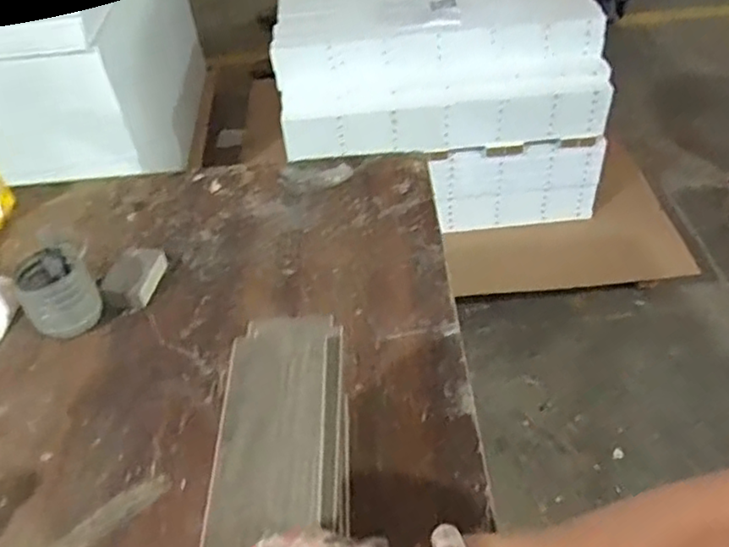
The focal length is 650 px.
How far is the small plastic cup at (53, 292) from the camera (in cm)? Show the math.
Edge pixels: (36, 250), (79, 335)
Real span ~ 10.0 cm
Span in the image = sqrt((79 - 36)**2 + (335 - 250)**2) = 95 px
Distance = focal length * real span / span in the image = 650 * 10.0 / 95 = 68.4 cm
